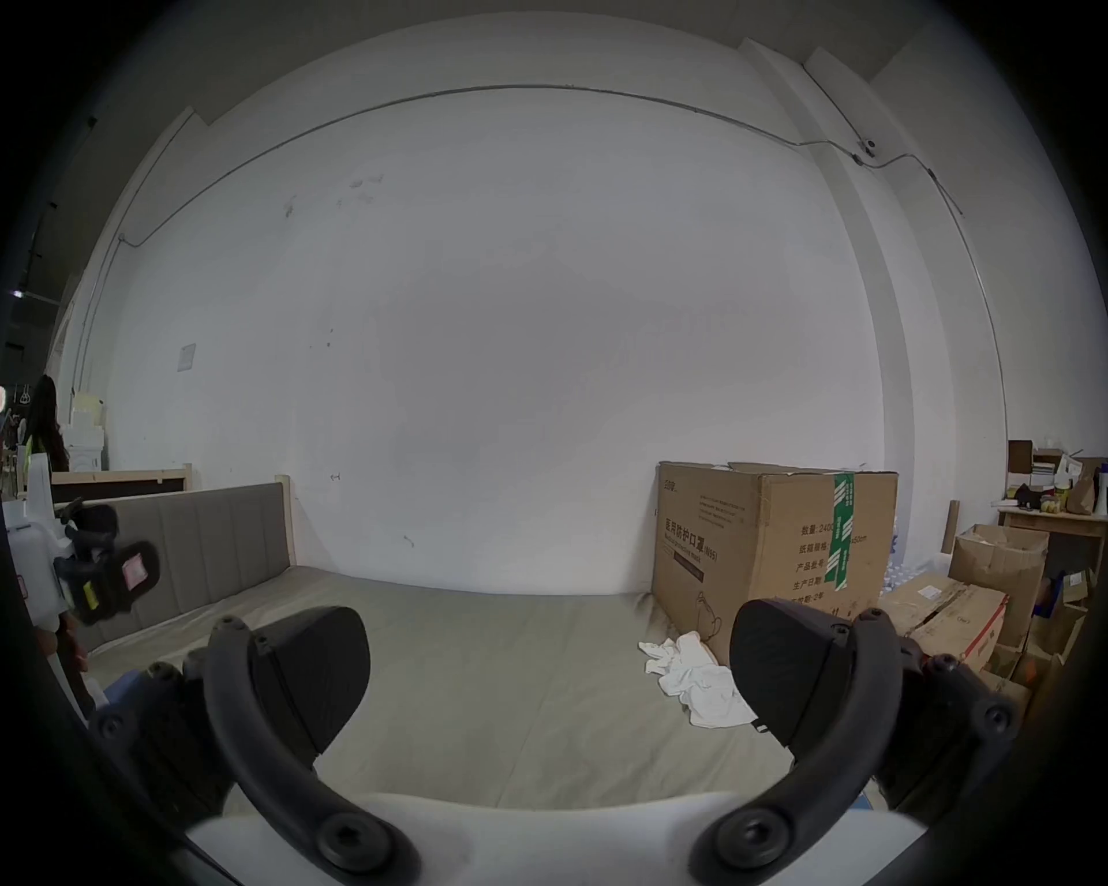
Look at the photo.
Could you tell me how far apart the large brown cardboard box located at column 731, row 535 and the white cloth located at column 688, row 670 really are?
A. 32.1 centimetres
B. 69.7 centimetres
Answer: A
